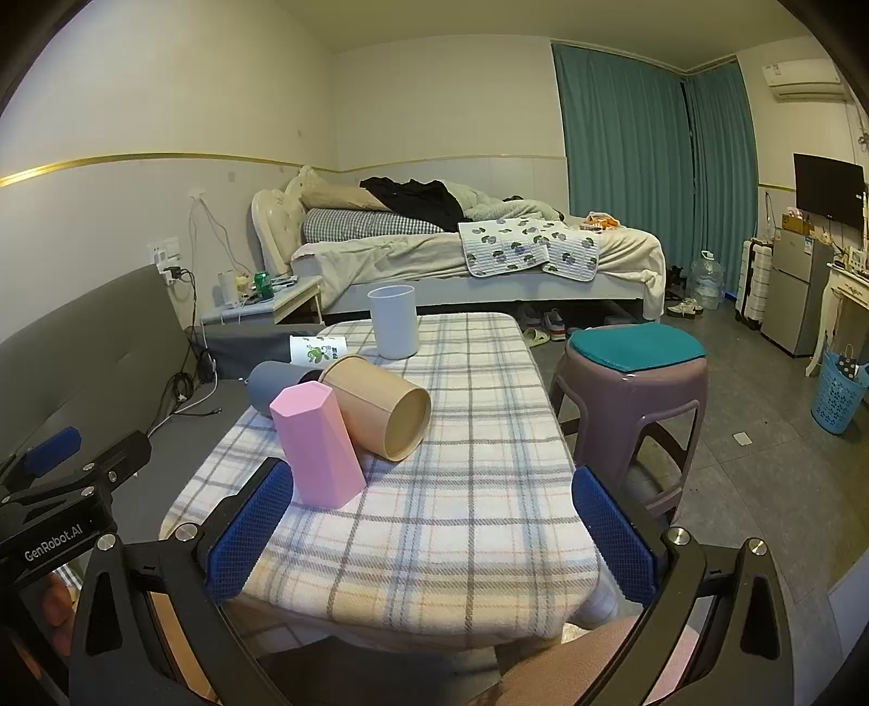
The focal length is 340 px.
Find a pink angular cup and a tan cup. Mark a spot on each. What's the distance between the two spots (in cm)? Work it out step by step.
Pink angular cup: pixel (312, 432), depth ~ 23.3 cm
Tan cup: pixel (384, 410), depth ~ 27.6 cm
Offset across the image ~ 5.0 cm
Depth offset = 27.6 - 23.3 = 4.3 cm
Distance = sqrt(offset across the image**2 + depth offset**2) = sqrt(5.0**2 + 4.3**2) = 6.6 cm
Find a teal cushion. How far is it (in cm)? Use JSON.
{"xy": [644, 346], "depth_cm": 56.6}
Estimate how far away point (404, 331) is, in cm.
49.7
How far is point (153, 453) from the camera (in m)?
0.60
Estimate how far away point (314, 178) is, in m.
2.00
